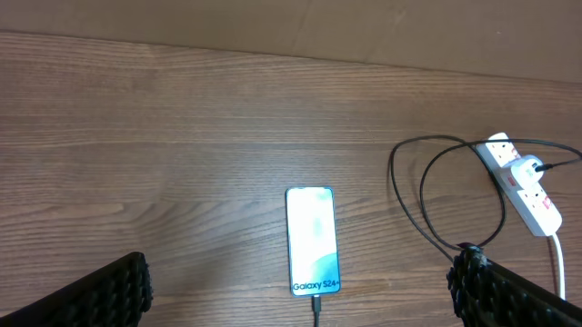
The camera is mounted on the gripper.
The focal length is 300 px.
the phone at pixel (314, 257) width across (mm) ... 74
the phone at pixel (314, 257) len (mm) ... 158
